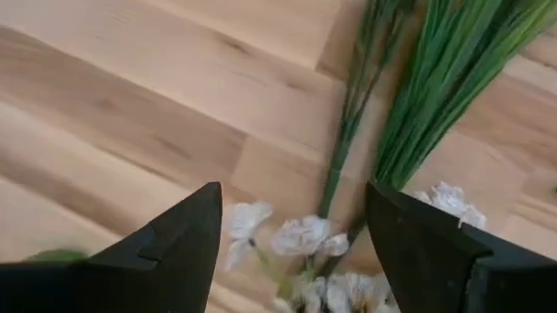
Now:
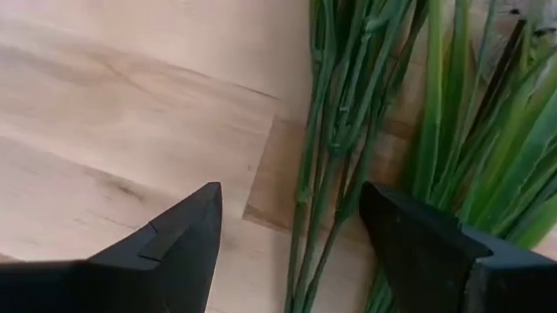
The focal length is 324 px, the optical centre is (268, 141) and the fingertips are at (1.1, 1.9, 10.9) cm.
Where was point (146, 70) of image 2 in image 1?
out of view
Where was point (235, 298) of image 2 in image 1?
[302, 129]
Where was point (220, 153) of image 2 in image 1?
[303, 24]
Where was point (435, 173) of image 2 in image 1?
[433, 31]
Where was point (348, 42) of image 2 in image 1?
out of view
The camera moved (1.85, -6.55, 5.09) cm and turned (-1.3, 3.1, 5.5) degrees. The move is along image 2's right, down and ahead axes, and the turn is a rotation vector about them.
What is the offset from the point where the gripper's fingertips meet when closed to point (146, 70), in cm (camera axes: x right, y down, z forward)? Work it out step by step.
In image 1: out of view, so can't triangulate
Depth by eye ~ 10.3 cm
Right of the camera = (x - centre x) * depth / focal length = (146 - 268) * 10.3 / 324 = -3.9 cm
Down from the camera = (y - centre y) * depth / focal length = (70 - 141) * 10.3 / 324 = -2.3 cm
From the fingertips = (right, down, depth) - fingertips = (-3.9, -2.3, 10.3) - (1.1, 1.9, 10.9) = (-5.0, -4.2, -0.6) cm
Would closing now pinch that exact spot? no
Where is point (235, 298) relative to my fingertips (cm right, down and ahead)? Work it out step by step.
In image 1: (302, 129)
Lens distortion: small
Without the rotation = (302, 129) rotated by (1.3, -3.1, -5.5) degrees = (283, 119)
Parallax in y = 119 - 298 = -179 px
Pixels from centre = 119 - 141 = -22 px
Depth = (focal length * move down - pixels from centre * move ahead) / parallax = (324 * (-6.55) - (-22) * 5.09) / (-179) = (-2122.2 - (-111.98)) / (-179) = -2010.22 / (-179) = 11.2 cm
Right of the camera = (x - centre x) * depth / focal length = (235 - 268) * 11.2 / 324 = -1.1 cm
Down from the camera = (y - centre y) * depth / focal length = (298 - 141) * 11.2 / 324 = 5.4 cm
From the fingertips = (right, down, depth) - fingertips = (-1.1, 5.4, 11.2) - (1.1, 1.9, 10.9) = (-2.2, 3.5, 0.3) cm
Would closing now pinch that exact spot? no
